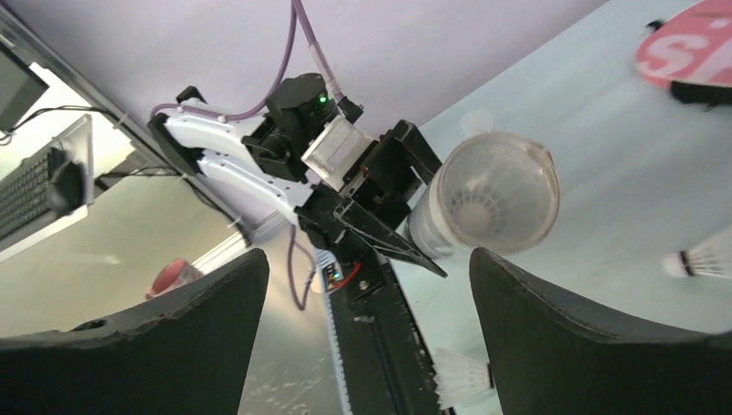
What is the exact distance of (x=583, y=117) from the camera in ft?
1.982

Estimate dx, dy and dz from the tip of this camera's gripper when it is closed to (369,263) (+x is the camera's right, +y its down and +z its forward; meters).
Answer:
(0.002, 0.076, 0.485)

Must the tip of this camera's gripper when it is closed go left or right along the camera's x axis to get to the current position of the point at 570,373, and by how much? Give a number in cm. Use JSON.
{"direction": "right", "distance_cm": 4.0}

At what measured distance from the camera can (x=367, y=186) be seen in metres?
0.362

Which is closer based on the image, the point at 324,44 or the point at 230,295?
the point at 230,295

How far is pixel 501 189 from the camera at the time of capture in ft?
0.699

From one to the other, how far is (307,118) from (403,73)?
531 millimetres

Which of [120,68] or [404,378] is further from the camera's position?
[120,68]

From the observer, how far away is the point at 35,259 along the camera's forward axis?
5.058ft

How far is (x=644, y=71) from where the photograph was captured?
1.873 ft

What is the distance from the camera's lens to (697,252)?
14.42 inches

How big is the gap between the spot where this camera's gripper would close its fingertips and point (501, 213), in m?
0.099

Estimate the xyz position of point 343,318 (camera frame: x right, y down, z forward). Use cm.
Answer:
(-4.0, 17.5, 58.9)

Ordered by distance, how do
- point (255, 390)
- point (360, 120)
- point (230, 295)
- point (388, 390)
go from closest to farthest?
point (230, 295), point (388, 390), point (255, 390), point (360, 120)

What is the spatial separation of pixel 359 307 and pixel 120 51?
0.643m

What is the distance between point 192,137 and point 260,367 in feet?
1.253

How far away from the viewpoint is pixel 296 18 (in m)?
0.723

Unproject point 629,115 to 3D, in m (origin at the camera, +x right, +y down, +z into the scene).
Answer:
(0.395, -0.140, 0.558)

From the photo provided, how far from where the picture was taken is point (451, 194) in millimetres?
203

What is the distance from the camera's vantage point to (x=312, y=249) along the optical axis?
29.82 inches

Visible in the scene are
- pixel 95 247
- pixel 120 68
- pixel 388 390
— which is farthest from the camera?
pixel 95 247

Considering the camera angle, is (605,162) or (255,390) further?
(255,390)

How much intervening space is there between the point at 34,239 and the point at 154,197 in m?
0.763

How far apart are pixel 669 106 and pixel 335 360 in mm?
607

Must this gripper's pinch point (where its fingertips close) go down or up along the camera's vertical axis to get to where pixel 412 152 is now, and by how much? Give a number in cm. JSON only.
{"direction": "up", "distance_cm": 6.8}

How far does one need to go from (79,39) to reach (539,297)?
86.7 cm

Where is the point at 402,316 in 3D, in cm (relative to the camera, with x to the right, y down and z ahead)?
(4.8, 15.5, 53.4)
